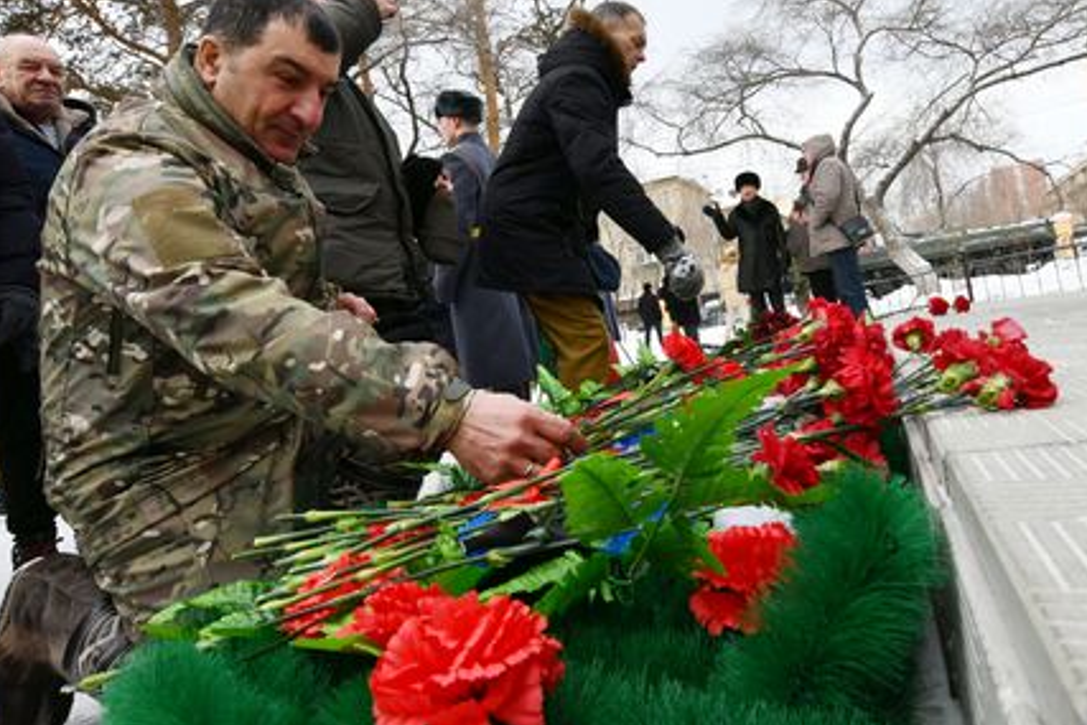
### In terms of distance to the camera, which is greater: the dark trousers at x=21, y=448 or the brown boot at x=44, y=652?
dark trousers

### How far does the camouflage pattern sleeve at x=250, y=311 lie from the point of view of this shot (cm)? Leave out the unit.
135.3

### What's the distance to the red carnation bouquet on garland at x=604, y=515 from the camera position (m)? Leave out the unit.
1.130

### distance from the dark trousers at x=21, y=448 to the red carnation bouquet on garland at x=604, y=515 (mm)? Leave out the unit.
1848

